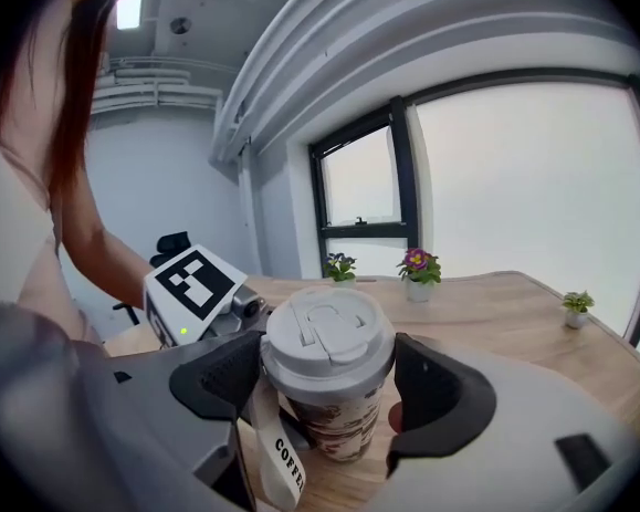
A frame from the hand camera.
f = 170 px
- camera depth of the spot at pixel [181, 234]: 1.3 m.
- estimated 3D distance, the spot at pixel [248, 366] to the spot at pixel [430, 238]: 1.2 m.
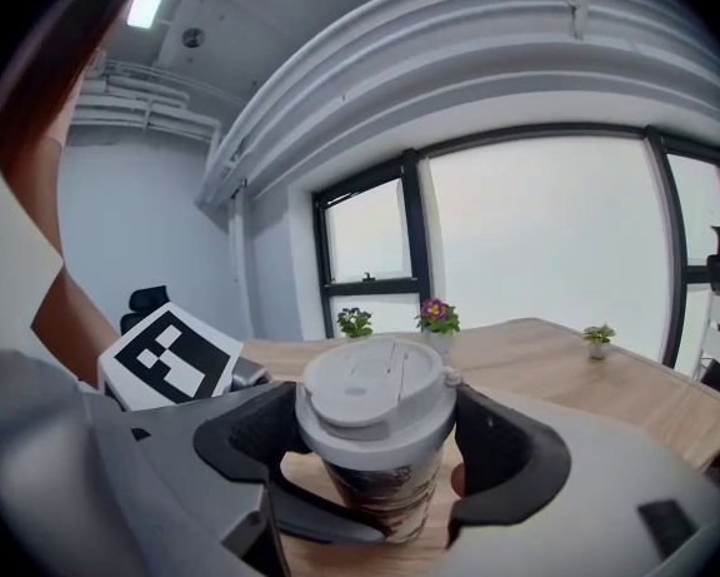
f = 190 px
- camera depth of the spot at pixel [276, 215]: 1.6 m.
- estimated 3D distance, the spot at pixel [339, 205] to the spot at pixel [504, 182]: 1.2 m.
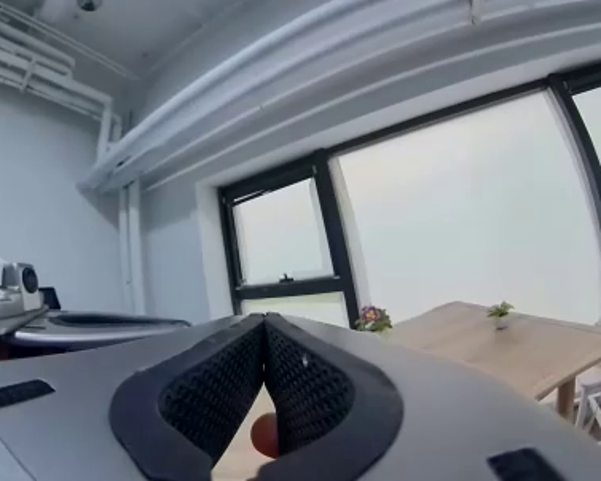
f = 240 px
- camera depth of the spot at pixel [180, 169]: 1.8 m.
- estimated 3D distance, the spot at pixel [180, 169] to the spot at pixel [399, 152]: 1.7 m.
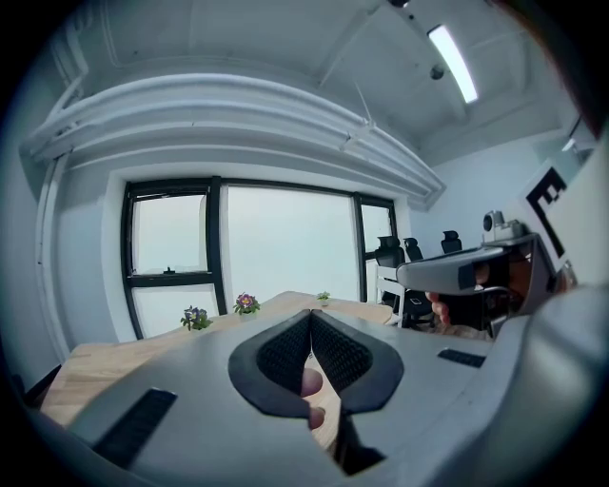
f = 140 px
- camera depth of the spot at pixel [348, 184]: 1.6 m.
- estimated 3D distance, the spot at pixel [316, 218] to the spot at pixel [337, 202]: 0.4 m.
